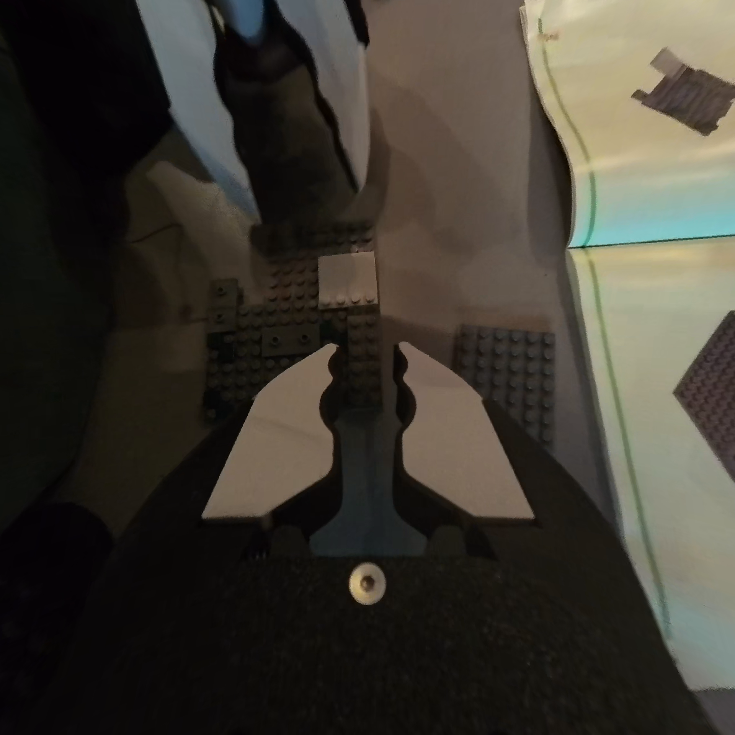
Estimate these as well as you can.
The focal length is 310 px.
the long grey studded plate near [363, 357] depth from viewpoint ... 16 centimeters.
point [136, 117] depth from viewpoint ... 20 centimeters.
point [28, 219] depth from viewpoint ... 16 centimeters.
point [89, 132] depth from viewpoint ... 20 centimeters.
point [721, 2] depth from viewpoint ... 20 centimeters.
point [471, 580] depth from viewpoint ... 5 centimeters.
